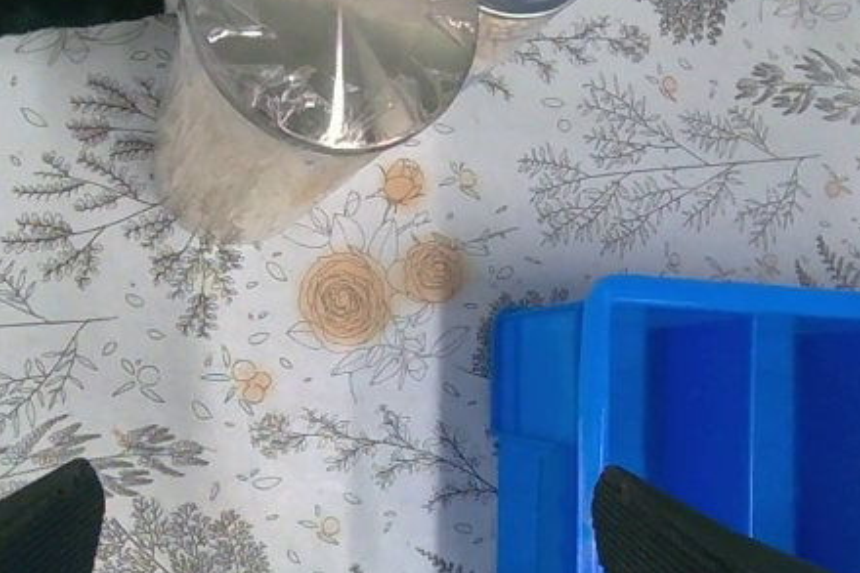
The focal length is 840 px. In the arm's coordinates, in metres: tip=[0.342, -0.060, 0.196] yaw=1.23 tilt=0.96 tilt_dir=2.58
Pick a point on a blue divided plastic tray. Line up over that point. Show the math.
Blue divided plastic tray: at (728, 390)
Going straight down, the gripper lands at: (207, 443)
Offset right in the image: about 0.203 m
Offset up in the image: about 0.023 m
Image right, in the arm's axes = (cos(yaw), sin(yaw)) = (cos(1.23), sin(1.23)) = (0.334, 0.942)
Image up, in the arm's axes = (-sin(yaw), cos(yaw)) = (-0.942, 0.334)
Move = offset right * image right + offset up * image up = 0.203 * (0.334, 0.942) + 0.023 * (-0.942, 0.334) = (0.046, 0.199) m
Target = tip + move = (0.342, -0.060) + (0.046, 0.199) = (0.388, 0.139) m
Distance to move = sqrt(0.046^2 + 0.199^2) = 0.204 m
Lined up already (within 0.02 m)? 0.204 >= 0.02, so no
